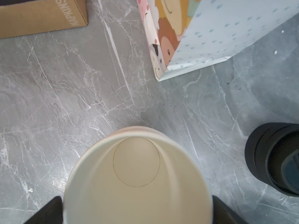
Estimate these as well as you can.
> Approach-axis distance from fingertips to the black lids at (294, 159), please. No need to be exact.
approximately 8 cm
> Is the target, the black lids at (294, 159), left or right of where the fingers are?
right
